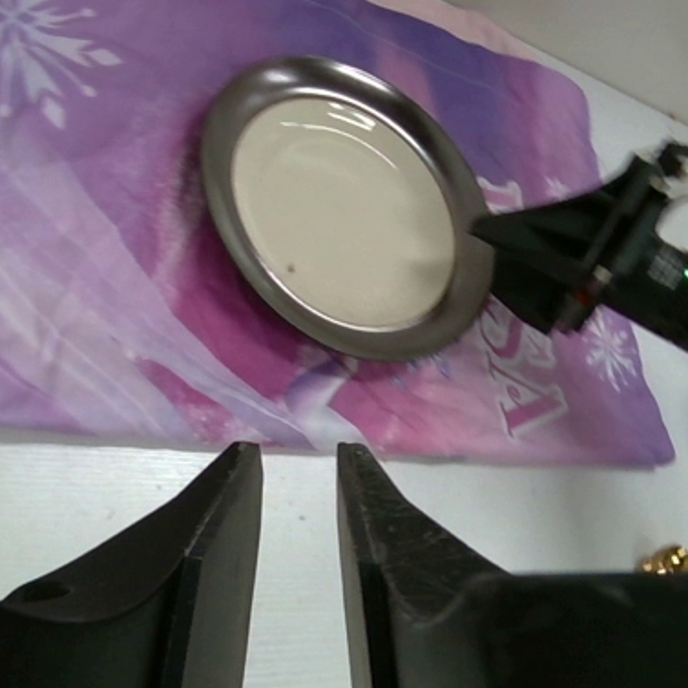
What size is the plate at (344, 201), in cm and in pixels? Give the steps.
Physical size ≈ 22.1 cm
Edge pixels: (226, 87), (466, 327)
Apparent size = √((466 - 226)² + (327 - 87)²) = 339 px
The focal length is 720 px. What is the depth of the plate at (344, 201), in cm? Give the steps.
Distance from the camera = focal length × physical size / apparent size = 720 × 22.1 / 339 = 46.9 cm
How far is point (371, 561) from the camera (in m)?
0.08
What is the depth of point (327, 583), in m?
0.41
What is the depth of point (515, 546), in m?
0.49
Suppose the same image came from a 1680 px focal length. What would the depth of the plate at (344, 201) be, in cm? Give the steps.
Distance from the camera = focal length × physical size / apparent size = 1680 × 22.1 / 339 = 109.5 cm
